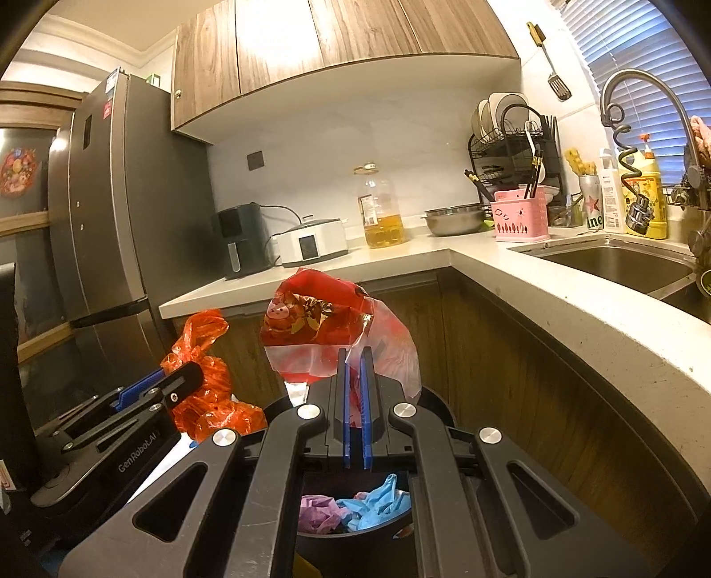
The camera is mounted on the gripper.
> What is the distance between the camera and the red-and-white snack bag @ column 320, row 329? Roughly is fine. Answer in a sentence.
The red-and-white snack bag @ column 320, row 329 appears at a camera distance of 14 cm.
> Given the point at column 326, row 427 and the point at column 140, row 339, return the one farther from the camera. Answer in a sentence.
Between the point at column 326, row 427 and the point at column 140, row 339, the object deeper in the scene is the point at column 140, row 339.
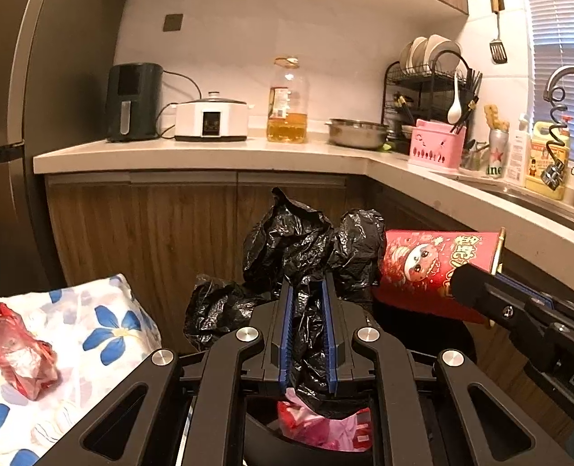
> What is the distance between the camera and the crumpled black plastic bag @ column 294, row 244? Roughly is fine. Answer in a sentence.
The crumpled black plastic bag @ column 294, row 244 appears at a camera distance of 13 cm.
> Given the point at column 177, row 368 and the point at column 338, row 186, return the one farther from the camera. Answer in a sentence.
Between the point at column 177, row 368 and the point at column 338, row 186, the object deeper in the scene is the point at column 338, row 186.
